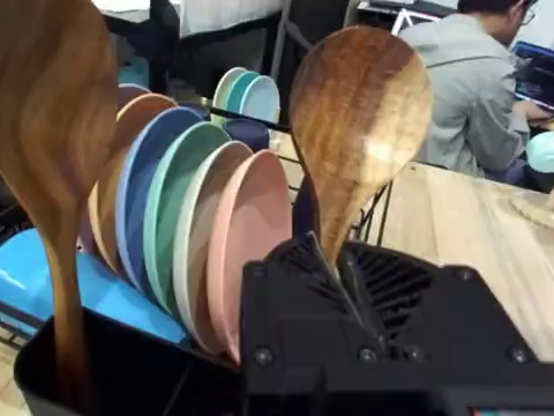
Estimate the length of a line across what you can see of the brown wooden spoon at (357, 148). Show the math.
Real span ≈ 6.3 cm
Opposite edges: (291, 102), (396, 175)
Span in pixels = √((396 − 291)² + (175 − 102)²) = 128 px
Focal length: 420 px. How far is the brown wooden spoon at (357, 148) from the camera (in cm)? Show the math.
Distance from the camera = focal length × real span / span in pixels = 420 × 6.3 / 128 = 20.7 cm
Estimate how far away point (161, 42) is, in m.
1.43
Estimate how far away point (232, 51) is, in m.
2.19
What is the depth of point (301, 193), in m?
0.47
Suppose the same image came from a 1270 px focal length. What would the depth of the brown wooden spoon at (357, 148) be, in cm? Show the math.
Distance from the camera = focal length × real span / span in pixels = 1270 × 6.3 / 128 = 62.5 cm
